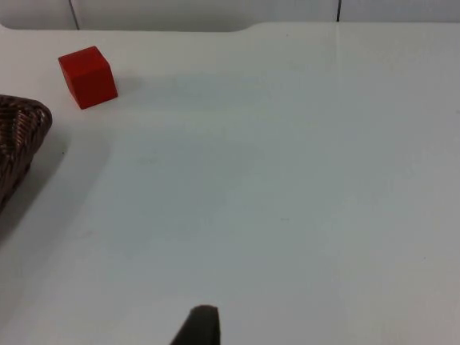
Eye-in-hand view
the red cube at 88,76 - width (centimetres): 5.3
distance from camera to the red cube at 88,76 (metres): 0.582
